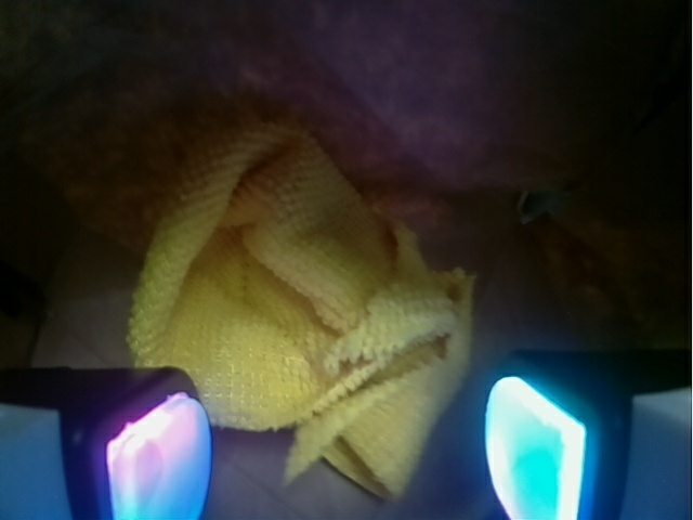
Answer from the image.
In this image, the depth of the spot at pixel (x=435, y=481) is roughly 9 centimetres.
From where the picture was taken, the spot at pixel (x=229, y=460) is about 9 centimetres away.
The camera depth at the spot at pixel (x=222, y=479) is 9 centimetres.
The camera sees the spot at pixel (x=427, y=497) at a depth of 9 centimetres.
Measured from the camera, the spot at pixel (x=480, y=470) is 9 centimetres away.
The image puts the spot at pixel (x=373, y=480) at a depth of 9 centimetres.
